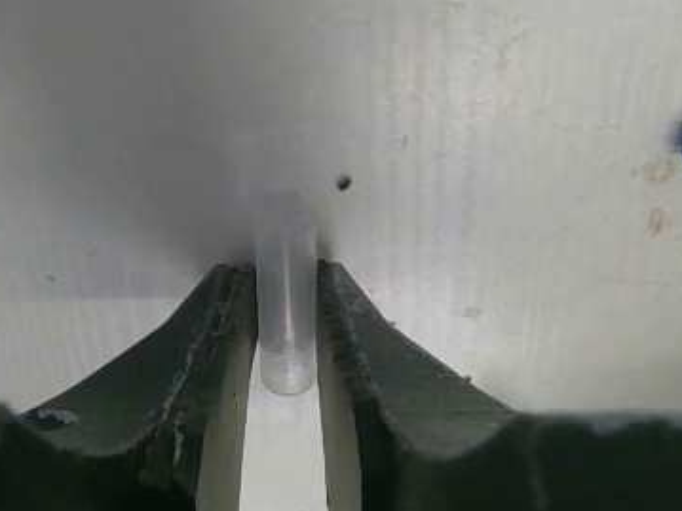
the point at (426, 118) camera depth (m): 0.136
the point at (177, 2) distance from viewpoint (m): 0.118
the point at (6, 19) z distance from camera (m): 0.115
